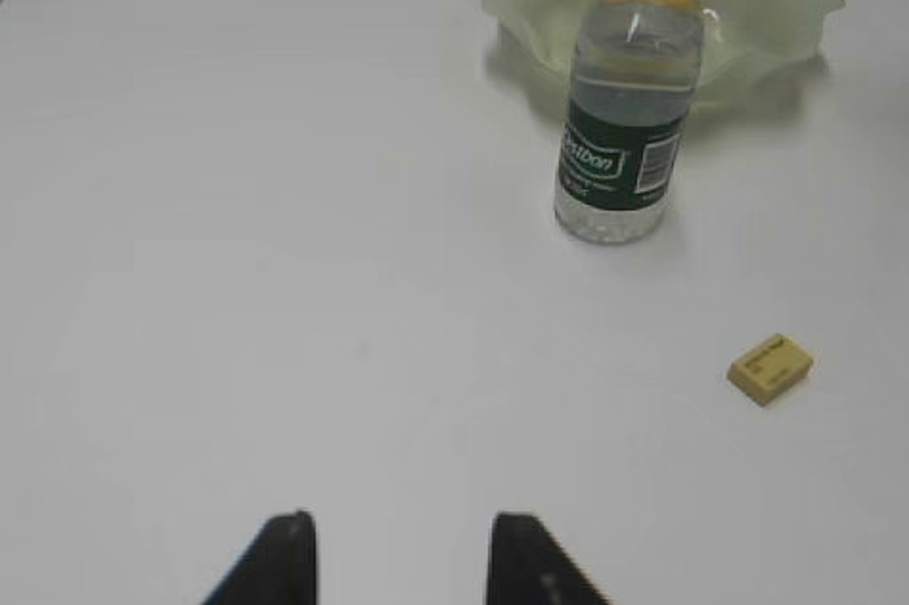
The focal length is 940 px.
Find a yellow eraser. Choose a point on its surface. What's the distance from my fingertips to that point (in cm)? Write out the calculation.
Where the fingertips would meet: at (396, 579), depth ≈ 12.0 cm
Yellow eraser: at (775, 364), depth ≈ 43.1 cm
Ahead = object depth − fingertip depth = 43.1 − 12.0 = 31.1 cm
Right of the fingertips ≈ 17.8 cm
Down from the fingertips ≈ -1.7 cm
Straight-line distance = √(ahead² + right² + down²) = √(31.1² + 17.8² + (-1.7)²) = 35.9 cm
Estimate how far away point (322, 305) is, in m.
0.475
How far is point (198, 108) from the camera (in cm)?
58.9
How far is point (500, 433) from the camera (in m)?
0.420
